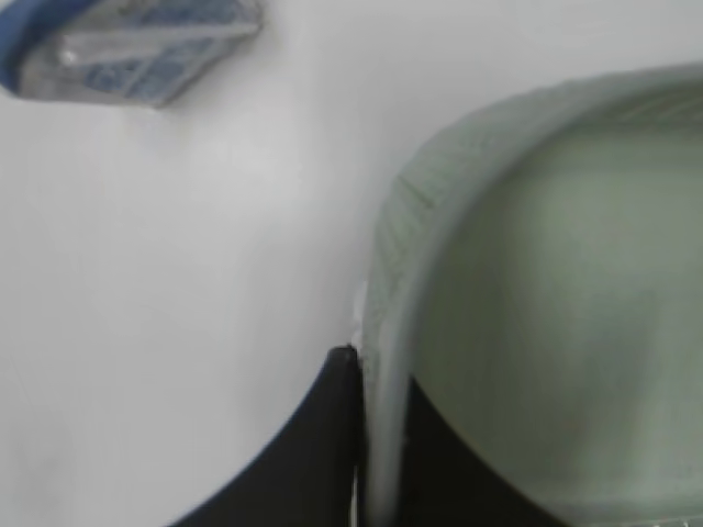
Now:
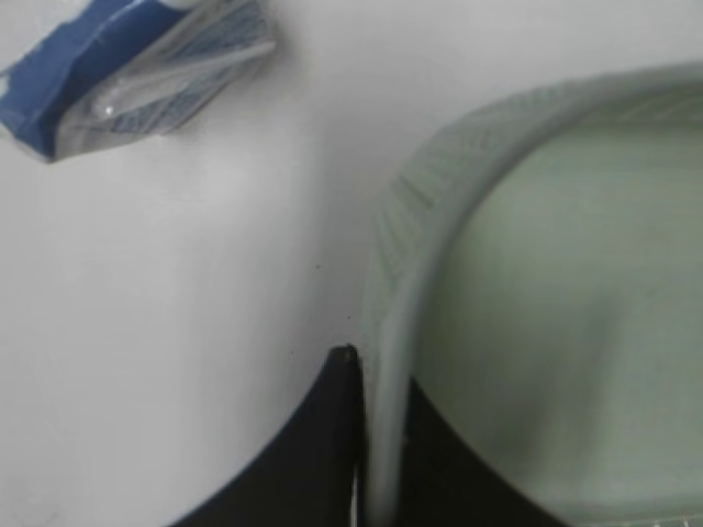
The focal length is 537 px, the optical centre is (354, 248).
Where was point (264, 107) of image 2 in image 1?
[250, 84]
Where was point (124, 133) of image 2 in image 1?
[101, 91]
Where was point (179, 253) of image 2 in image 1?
[171, 221]
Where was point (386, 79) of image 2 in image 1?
[365, 58]
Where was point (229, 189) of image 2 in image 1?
[217, 162]
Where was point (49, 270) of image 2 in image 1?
[55, 234]
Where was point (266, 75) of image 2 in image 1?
[252, 54]
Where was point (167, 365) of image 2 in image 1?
[159, 328]
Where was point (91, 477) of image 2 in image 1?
[89, 432]
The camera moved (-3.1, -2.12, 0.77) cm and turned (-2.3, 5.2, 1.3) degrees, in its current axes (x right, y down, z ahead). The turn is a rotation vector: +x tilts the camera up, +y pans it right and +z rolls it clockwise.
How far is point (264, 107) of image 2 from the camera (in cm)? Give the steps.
Match in image 1: (250, 84)
Lens distortion: small
Without the rotation = (250, 84) rotated by (2.3, -5.2, -1.3) degrees = (193, 59)
Shift in x = 193 - 264 = -71 px
Pixels from centre = 193 - 354 = -161 px
Depth = (focal length × move right - pixels from centre × move ahead) / shift = (537 × (-3.1) - (-161) × 0.77) / (-71) = (-1664.7 - (-123.97)) / (-71) = -1540.73 / (-71) = 21.7 cm
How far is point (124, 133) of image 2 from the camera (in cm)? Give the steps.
Match in image 1: (101, 91)
Lens distortion: small
Without the rotation = (101, 91) rotated by (2.3, -5.2, -1.3) degrees = (31, 66)
Shift in x = 31 - 124 = -93 px
Pixels from centre = 31 - 354 = -323 px
Depth = (focal length × move right - pixels from centre × move ahead) / shift = (537 × (-3.1) - (-323) × 0.77) / (-93) = (-1664.7 - (-248.71)) / (-93) = -1415.99 / (-93) = 15.2 cm
